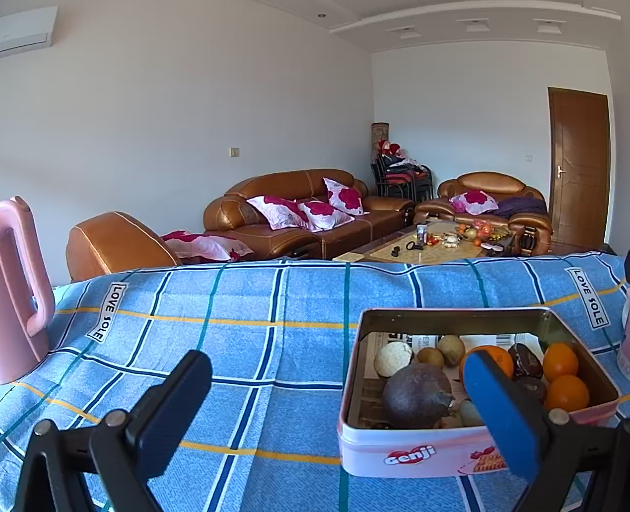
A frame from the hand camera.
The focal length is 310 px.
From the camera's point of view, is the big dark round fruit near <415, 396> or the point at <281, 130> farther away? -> I'd go with the point at <281, 130>.
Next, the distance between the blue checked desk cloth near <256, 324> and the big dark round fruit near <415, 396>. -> 0.20 meters or so.
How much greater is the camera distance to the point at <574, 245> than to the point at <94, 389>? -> 2.72 meters more distance.
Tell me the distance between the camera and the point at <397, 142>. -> That's 4.17 meters.
